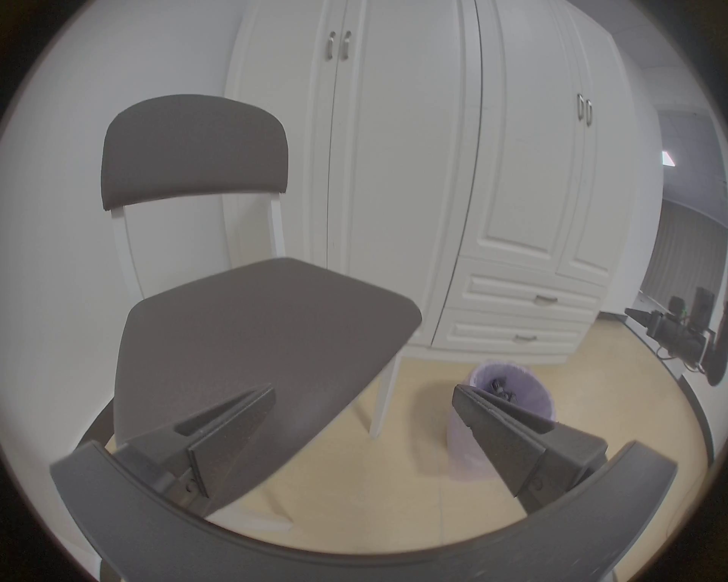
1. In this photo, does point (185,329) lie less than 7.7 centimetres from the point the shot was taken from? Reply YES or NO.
NO
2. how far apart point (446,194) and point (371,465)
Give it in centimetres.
74.9 centimetres
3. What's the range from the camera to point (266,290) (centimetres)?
29.8 centimetres
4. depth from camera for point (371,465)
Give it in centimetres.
40.3 centimetres
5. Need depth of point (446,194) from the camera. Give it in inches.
19.0 inches
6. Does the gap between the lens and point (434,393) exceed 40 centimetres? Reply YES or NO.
YES
